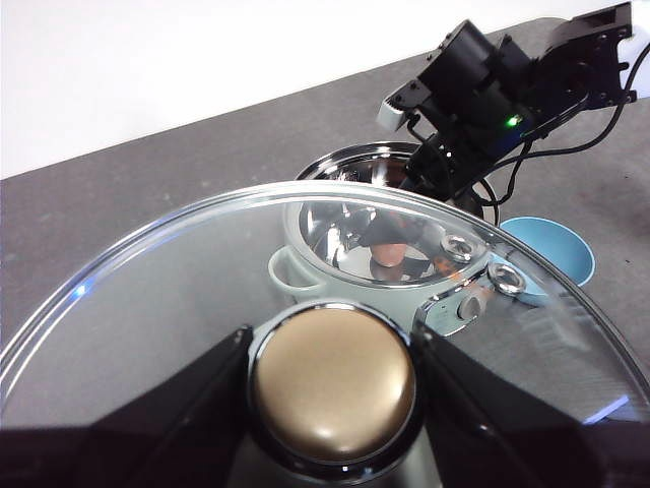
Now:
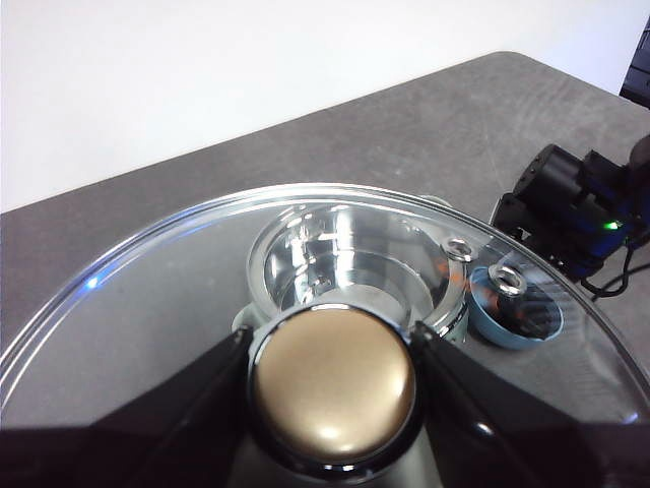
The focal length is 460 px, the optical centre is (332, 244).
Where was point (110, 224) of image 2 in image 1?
[153, 176]
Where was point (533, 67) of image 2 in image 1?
hidden
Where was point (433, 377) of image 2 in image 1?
on the gripper
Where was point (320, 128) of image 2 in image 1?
[357, 91]
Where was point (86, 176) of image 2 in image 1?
[131, 131]
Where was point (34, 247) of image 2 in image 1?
[82, 195]
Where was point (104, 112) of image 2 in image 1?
[149, 68]
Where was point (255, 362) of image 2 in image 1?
moved
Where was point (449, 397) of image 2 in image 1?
on the gripper
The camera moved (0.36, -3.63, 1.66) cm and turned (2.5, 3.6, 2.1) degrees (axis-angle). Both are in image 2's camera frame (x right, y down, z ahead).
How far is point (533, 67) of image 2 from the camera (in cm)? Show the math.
In image 1: hidden, so can't triangulate
Depth ≈ 108.6 cm
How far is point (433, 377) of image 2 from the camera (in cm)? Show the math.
In image 1: it moves with the camera, so can't triangulate
Depth ≈ 10.5 cm
